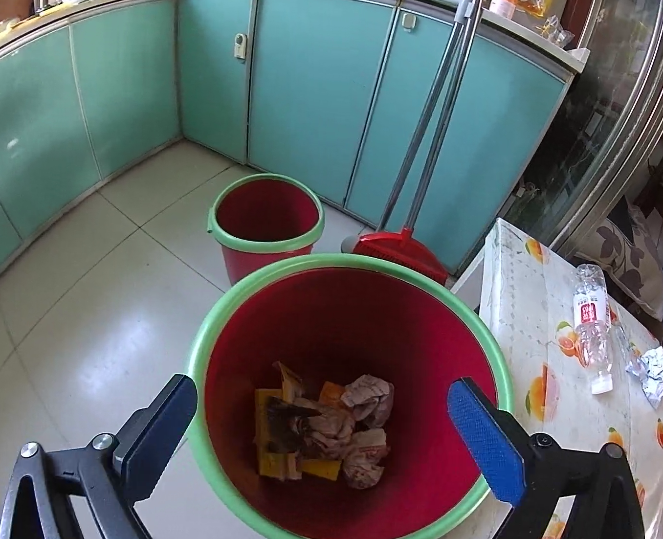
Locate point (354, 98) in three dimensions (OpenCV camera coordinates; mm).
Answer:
(65, -467, 726)

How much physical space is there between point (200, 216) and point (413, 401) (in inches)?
34.33

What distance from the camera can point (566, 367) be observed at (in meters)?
0.27

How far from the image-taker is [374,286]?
0.28 m

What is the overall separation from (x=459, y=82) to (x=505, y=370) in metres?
0.51

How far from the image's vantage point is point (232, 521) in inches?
16.96

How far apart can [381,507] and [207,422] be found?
19.9 centimetres

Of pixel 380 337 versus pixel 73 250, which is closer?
pixel 380 337

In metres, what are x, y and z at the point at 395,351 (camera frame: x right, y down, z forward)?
(0.075, 0.095, 0.334)

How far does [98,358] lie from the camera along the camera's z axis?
1.868 feet

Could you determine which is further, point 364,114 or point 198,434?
point 364,114

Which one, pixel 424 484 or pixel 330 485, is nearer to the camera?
pixel 424 484

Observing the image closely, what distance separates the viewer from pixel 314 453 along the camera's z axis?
1.004 feet

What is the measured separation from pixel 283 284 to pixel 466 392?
0.588 feet

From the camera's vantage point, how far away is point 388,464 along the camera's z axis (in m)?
0.32

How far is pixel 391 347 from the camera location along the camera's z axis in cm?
33.3

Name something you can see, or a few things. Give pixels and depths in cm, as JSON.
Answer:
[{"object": "big red bin", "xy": [464, 313], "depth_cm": 24.6}, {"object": "smaller red bucket", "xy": [267, 220], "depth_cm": 77.5}, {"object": "red dustpan", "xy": [400, 250], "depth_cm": 74.1}, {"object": "torn dark wrapper", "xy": [289, 413], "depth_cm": 31.3}]

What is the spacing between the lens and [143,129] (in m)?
0.98
